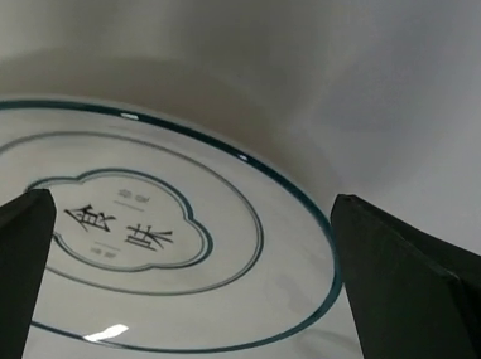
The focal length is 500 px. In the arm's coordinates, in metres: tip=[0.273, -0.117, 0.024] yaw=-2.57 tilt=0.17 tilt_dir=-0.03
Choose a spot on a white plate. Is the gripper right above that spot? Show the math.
White plate: at (191, 251)
Where the gripper would land: (201, 139)
Gap right in the image ≈ -0.006 m
Gap up in the image ≈ -0.089 m
Image right, in the arm's axes = (cos(yaw), sin(yaw)) = (cos(-2.57), sin(-2.57)) = (-0.841, -0.541)
Image up, in the arm's axes = (-sin(yaw), cos(yaw)) = (0.541, -0.841)
Move = gap right * image right + gap up * image up = -0.006 * (-0.841, -0.541) + (-0.089) * (0.541, -0.841) = (-0.043, 0.078) m
Goal = tip + move = (0.273, -0.117) + (-0.043, 0.078) = (0.230, -0.039) m
Length of the move = sqrt((-0.043)^2 + 0.078^2) = 0.089 m
Lined up (within 0.02 m)? 0.089 >= 0.02, so no
